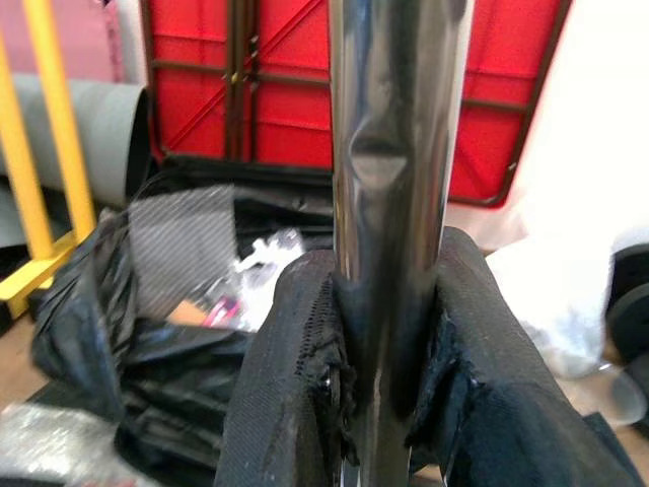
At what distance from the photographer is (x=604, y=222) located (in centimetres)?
78.6

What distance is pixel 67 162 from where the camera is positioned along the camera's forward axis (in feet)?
2.680

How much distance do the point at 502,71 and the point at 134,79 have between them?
0.874 meters

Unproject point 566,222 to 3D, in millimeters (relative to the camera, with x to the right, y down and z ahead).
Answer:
(481, -33, 817)

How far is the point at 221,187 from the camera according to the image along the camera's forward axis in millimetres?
618

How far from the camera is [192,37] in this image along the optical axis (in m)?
0.922

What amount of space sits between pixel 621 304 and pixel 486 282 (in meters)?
0.882

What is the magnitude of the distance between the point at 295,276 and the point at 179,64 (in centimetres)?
101.8

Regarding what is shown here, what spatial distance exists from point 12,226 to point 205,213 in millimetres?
553

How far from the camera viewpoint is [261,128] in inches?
38.25

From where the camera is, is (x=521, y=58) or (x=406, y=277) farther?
(x=521, y=58)

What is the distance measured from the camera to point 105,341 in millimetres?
396

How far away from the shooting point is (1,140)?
76.2 cm

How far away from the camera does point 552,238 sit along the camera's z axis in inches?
32.58

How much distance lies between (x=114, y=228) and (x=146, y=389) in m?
0.209

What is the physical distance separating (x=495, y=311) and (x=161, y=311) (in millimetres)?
576

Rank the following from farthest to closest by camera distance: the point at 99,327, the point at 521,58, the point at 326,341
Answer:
the point at 521,58 > the point at 99,327 > the point at 326,341

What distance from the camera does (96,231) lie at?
0.536 metres

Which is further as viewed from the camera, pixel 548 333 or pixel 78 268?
pixel 548 333

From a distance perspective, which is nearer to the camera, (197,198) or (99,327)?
(99,327)

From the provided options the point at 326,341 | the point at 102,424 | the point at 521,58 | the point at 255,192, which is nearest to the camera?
the point at 326,341

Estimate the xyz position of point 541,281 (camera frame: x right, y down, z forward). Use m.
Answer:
(0.431, 0.084, 0.819)

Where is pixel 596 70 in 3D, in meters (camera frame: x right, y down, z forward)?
(0.591, -0.368, 0.892)
